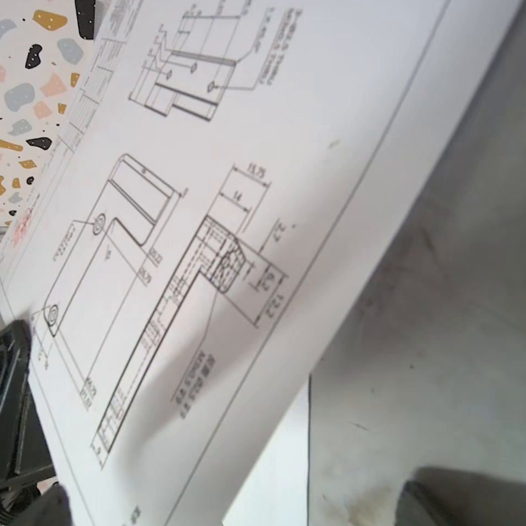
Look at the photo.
Q1. In this picture, how far from the camera is the drawing sheet at 266,112? Tell me briefly.
A1. That's 95 mm.

Q2. Sideways and up-down adjustment to point the claw at the drawing sheet at 266,112? Tell me briefly.
A2. 9 mm to the right and 84 mm up should do it.

